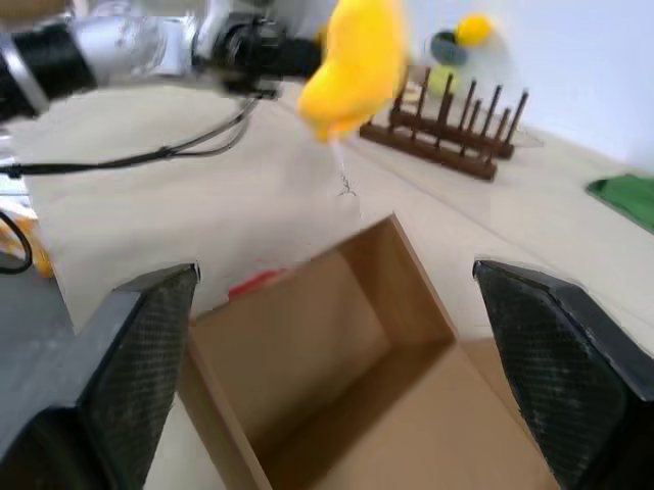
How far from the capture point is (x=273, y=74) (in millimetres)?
297

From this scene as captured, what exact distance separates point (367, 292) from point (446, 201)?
255mm

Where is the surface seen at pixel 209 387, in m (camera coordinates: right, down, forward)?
(-0.042, 0.054, 0.149)

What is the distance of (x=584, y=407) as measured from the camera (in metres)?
0.06

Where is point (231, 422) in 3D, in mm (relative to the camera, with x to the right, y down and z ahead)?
(-33, 65, 145)

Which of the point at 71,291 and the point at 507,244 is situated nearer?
the point at 71,291

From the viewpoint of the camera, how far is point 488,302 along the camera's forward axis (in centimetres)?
9.8

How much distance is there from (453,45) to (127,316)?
0.85 meters

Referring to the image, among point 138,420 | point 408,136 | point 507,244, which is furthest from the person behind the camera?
point 408,136

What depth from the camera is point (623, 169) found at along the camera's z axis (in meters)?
0.63

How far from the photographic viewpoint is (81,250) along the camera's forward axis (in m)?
0.34

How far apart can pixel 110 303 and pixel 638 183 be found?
0.64 meters

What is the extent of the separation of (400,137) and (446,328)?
40.6 centimetres

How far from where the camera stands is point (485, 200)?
491 mm

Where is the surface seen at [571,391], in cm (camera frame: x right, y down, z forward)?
(4.1, 2.5, 6.5)

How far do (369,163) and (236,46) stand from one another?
293 millimetres

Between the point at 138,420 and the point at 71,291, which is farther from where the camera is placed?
the point at 71,291

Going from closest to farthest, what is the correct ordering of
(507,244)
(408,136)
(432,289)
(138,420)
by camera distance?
(138,420)
(432,289)
(507,244)
(408,136)

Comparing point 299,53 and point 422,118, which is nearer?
point 299,53

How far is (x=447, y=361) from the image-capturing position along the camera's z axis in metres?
0.21

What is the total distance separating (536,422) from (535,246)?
1.273 ft

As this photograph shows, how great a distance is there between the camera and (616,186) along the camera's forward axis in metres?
0.53

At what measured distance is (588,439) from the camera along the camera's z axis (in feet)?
0.21
